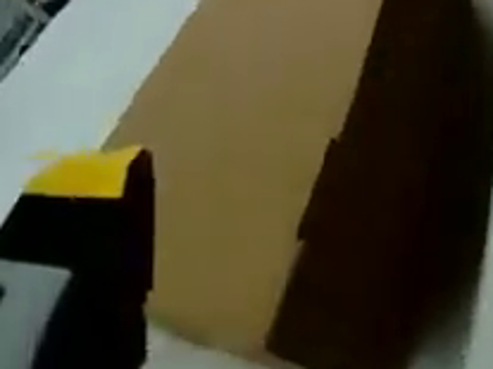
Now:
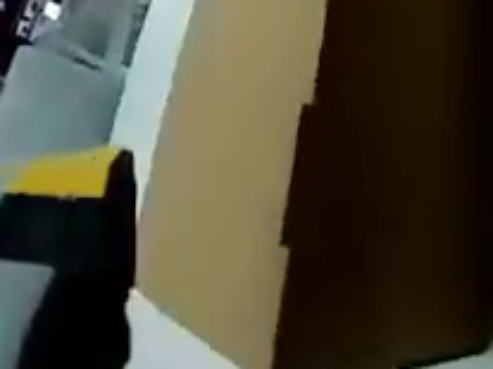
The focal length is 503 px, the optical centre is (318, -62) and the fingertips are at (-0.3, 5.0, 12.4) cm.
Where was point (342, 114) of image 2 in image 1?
[356, 154]
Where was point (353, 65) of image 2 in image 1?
[369, 122]
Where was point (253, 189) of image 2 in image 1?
[268, 198]
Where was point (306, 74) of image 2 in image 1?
[335, 117]
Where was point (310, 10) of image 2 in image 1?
[347, 72]
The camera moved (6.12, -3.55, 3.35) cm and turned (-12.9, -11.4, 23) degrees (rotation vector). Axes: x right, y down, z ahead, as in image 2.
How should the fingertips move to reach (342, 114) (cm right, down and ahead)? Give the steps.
In image 1: (356, 154)
Lens distortion: large, but it mostly cancels out here
With the camera's turn undone = (356, 154) rotated by (12.9, 11.4, -23) degrees = (511, -11)
Shift in x = 511 − 342 = 169 px
Pixels from centre = 511 − 318 = 193 px
Depth = (focal length × move right − pixels from centre × move ahead) / shift = (503 × 6.12 − 193 × 3.35) / 169 = (3078.36 − 646.55) / 169 = 2431.81 / 169 = 14.4 cm
Right of the camera ≈ 0.7 cm
Down from the camera ≈ 5.3 cm
Offset = (right, down, depth) − fingertips = (0.7, 5.3, 14.4) − (-0.3, 5.0, 12.4) = (1.0, 0.3, 2.0) cm
Between the fingers? no
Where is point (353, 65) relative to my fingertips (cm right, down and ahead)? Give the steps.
In image 1: (369, 122)
Lens distortion: small
With the camera's turn undone = (369, 122) rotated by (12.9, 11.4, -23) degrees = (513, -44)
Shift in x = 513 − 353 = 160 px
Pixels from centre = 513 − 318 = 195 px
Depth = (focal length × move right − pixels from centre × move ahead) / shift = (503 × 6.12 − 195 × 3.35) / 160 = (3078.36 − 653.25) / 160 = 2425.11 / 160 = 15.2 cm
Right of the camera = (x − centre x) × depth / focal length = (353 − 318) × 15.2 / 503 = 1.1 cm
Down from the camera = (y − centre y) × depth / focal length = (65 − (-62)) × 15.2 / 503 = 3.8 cm
Offset = (right, down, depth) − fingertips = (1.1, 3.8, 15.2) − (-0.3, 5.0, 12.4) = (1.4, -1.2, 2.8) cm
Between the fingers? no
